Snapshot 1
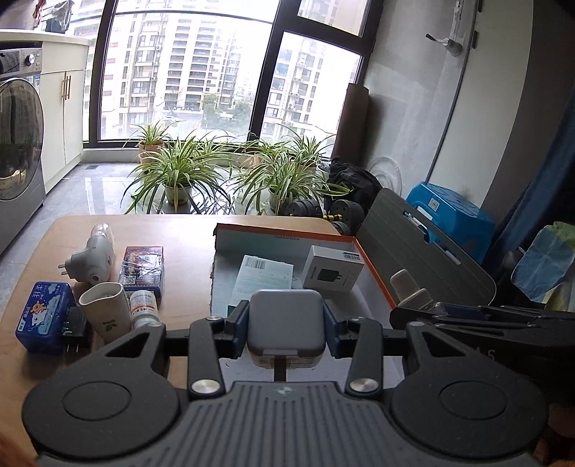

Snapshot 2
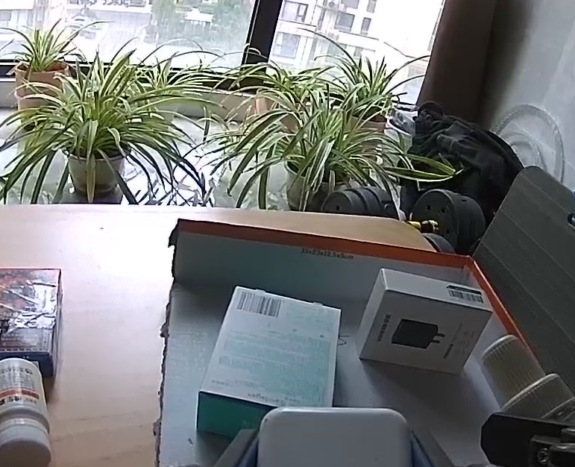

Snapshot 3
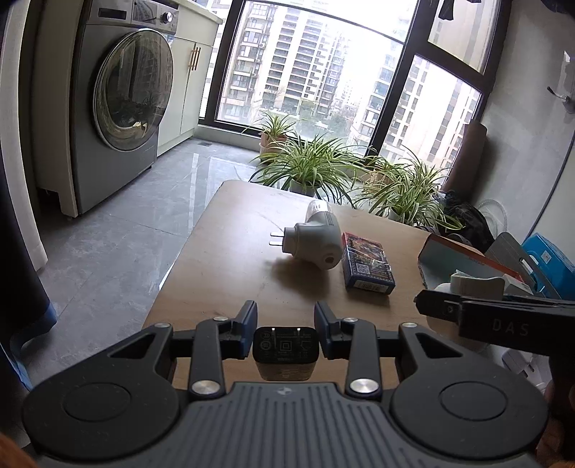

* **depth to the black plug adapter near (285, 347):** 0.12 meters
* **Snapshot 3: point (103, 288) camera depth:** 0.61 meters
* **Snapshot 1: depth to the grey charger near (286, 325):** 0.13 meters
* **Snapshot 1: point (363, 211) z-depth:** 1.35 meters
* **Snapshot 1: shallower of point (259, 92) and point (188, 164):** point (188, 164)
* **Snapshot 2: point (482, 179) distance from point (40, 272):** 1.19 meters
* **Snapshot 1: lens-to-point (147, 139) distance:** 1.37 meters
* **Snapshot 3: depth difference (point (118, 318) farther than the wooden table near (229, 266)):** 0.28 meters
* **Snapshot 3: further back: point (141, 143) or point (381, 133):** point (381, 133)
